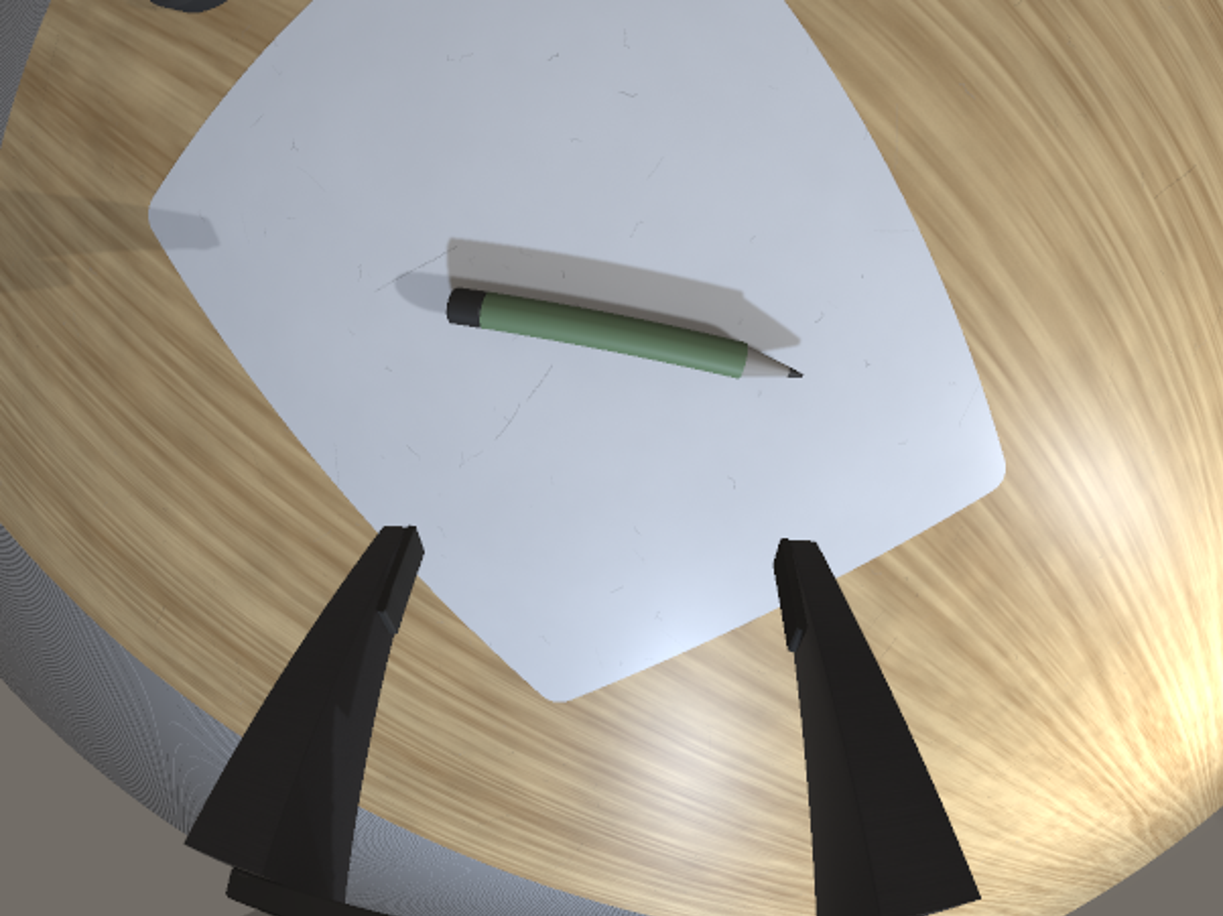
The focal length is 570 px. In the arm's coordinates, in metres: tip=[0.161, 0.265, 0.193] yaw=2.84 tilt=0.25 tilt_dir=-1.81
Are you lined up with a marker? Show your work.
Marker: pixel (612, 334)
Going straight down, the gripper lands at: (621, 394)
Gap right in the picture ≈ -0.004 m
Gap up in the picture ≈ 0.029 m
Picture right, in the arm's axes = (cos(yaw), sin(yaw)) = (cos(2.84), sin(2.84)) = (-0.955, 0.297)
Picture up, in the arm's axes = (-sin(yaw), cos(yaw)) = (-0.297, -0.955)
Move = gap right × picture right + gap up × picture up = -0.004 × (-0.955, 0.297) + 0.029 × (-0.297, -0.955) = (-0.005, -0.029) m
Goal = tip + move = (0.161, 0.265) + (-0.005, -0.029) = (0.156, 0.236) m
Distance to move = √((-0.005)² + (-0.029)²) = 0.029 m
Lined up (within 0.02 m)? 0.029 ≥ 0.02, so no
